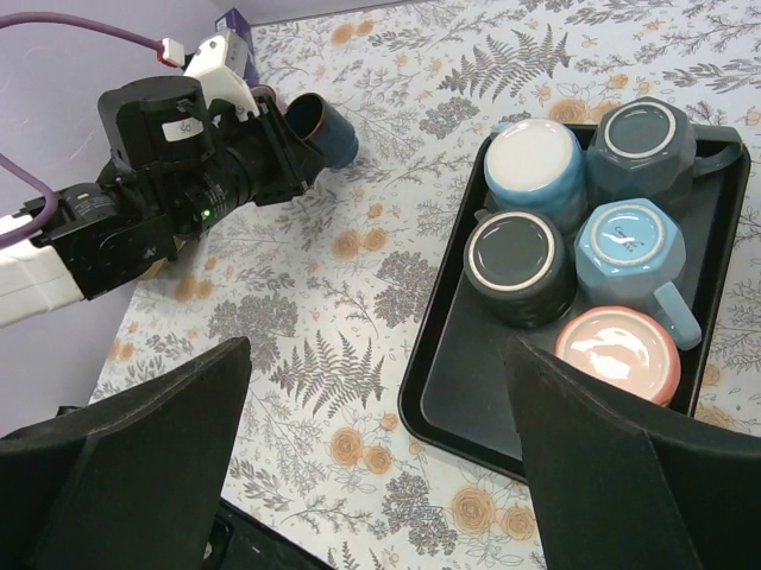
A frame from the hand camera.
Which border of the frame, left or right, lies nearest the pink mug at column 616, row 344?
right

Turning the photo upside down by flipping it top to bottom, on which side would the pink mug at column 616, row 344 appear, left or right?
right

Which vertical line of a 3x3 composition grid lies closer to the pale blue mug at column 630, row 244: right or left?
right

